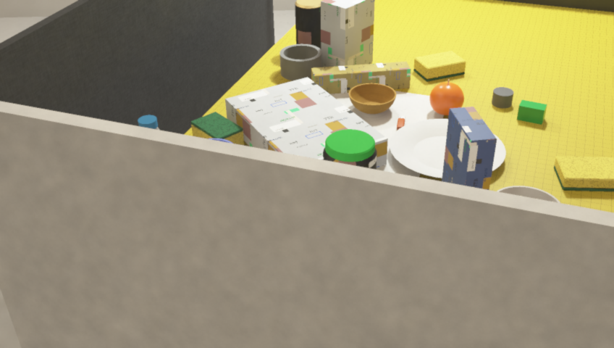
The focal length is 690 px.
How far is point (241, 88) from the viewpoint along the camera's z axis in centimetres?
149.1

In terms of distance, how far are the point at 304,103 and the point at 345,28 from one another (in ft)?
0.810

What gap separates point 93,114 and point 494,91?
81.1 cm

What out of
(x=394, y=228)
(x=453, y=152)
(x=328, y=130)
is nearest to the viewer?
(x=394, y=228)

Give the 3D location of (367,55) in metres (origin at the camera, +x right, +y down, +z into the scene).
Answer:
(0.136, -0.266, 1.561)

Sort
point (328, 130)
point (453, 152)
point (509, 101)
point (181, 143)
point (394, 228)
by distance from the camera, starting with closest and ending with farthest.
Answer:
1. point (394, 228)
2. point (181, 143)
3. point (453, 152)
4. point (328, 130)
5. point (509, 101)

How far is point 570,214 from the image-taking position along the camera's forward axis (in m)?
0.582

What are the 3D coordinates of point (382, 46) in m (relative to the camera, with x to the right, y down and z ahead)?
(0.181, -0.304, 1.660)

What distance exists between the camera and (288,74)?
1512mm

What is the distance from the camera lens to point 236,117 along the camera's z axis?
4.284ft

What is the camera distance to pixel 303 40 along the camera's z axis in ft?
5.246

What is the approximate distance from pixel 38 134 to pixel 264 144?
1.683ft

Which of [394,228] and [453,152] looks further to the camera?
[453,152]

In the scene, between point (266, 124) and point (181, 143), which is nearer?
point (181, 143)

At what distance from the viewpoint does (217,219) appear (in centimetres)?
72.4

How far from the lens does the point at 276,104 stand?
131.1 cm

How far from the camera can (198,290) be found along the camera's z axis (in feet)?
2.613

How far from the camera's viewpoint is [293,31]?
1750 millimetres

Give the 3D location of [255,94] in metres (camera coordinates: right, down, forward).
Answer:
(-0.100, -0.154, 1.345)

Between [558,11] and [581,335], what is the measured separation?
1389 mm

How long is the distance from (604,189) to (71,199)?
83.9 centimetres

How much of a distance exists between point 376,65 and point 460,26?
0.403 meters

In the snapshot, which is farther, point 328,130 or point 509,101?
point 509,101
